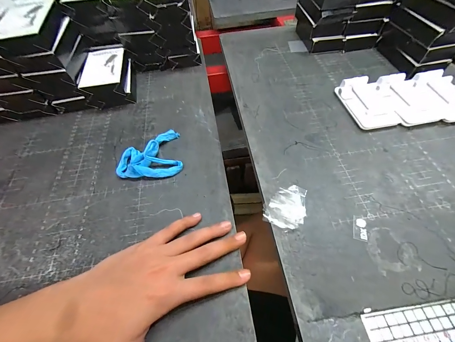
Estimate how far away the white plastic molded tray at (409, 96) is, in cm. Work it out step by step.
Edges: (377, 80), (443, 118)
Real span ≈ 13.0 cm
Span in pixels = √((443 - 377)² + (118 - 80)²) = 76 px
Focal length ≈ 210 px
Distance = focal length × real span / span in pixels = 210 × 13.0 / 76 = 35.9 cm
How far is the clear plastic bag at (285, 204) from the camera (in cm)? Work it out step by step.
Edges: (292, 185), (292, 229)
Real span ≈ 5.8 cm
Span in pixels = 229 - 185 = 44 px
Distance = focal length × real span / span in pixels = 210 × 5.8 / 44 = 27.7 cm
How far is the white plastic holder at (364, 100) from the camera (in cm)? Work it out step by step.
Edges: (358, 76), (375, 129)
Real span ≈ 9.5 cm
Span in pixels = √((375 - 358)² + (129 - 76)²) = 56 px
Distance = focal length × real span / span in pixels = 210 × 9.5 / 56 = 35.6 cm
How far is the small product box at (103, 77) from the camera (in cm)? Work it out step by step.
Edges: (106, 48), (106, 108)
Real span ≈ 11.6 cm
Span in pixels = 108 - 48 = 60 px
Distance = focal length × real span / span in pixels = 210 × 11.6 / 60 = 40.6 cm
